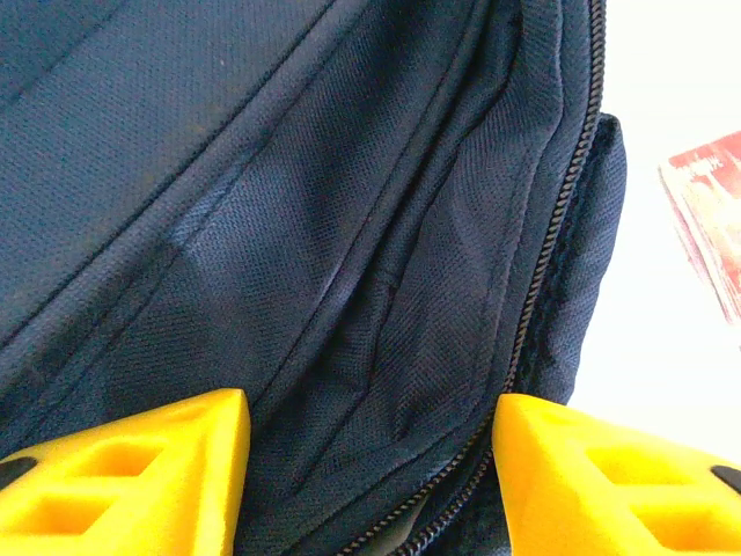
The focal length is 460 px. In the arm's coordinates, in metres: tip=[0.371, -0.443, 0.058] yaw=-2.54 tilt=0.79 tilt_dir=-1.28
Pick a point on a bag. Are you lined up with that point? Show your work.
Bag: pixel (340, 209)
Spot straight below the gripper: (356, 412)
Error right in the picture ≈ -0.007 m
Error up in the picture ≈ 0.048 m
Picture right, in the arm's axes = (cos(yaw), sin(yaw)) = (cos(-2.54), sin(-2.54)) = (-0.824, -0.566)
Picture up, in the arm's axes = (-sin(yaw), cos(yaw)) = (0.566, -0.824)
Move = error right · picture right + error up · picture up = -0.007 · (-0.824, -0.566) + 0.048 · (0.566, -0.824) = (0.033, -0.036) m
Target = tip + move = (0.371, -0.443) + (0.033, -0.036) = (0.404, -0.479) m
Distance to move = √(0.033² + (-0.036)²) = 0.049 m
Lined up (within 0.02 m)? 0.049 ≥ 0.02, so no
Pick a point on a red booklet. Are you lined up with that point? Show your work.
Red booklet: pixel (701, 178)
Spot straight below the gripper: (356, 412)
Error right in the picture ≈ 0.151 m
Error up in the picture ≈ 0.091 m
Picture right, in the arm's axes = (cos(yaw), sin(yaw)) = (cos(-2.54), sin(-2.54)) = (-0.824, -0.566)
Picture up, in the arm's axes = (-sin(yaw), cos(yaw)) = (0.566, -0.824)
Move = error right · picture right + error up · picture up = 0.151 · (-0.824, -0.566) + 0.091 · (0.566, -0.824) = (-0.073, -0.160) m
Target = tip + move = (0.371, -0.443) + (-0.073, -0.160) = (0.298, -0.603) m
Distance to move = √((-0.073)² + (-0.160)²) = 0.176 m
Lined up (within 0.02 m)? 0.176 ≥ 0.02, so no
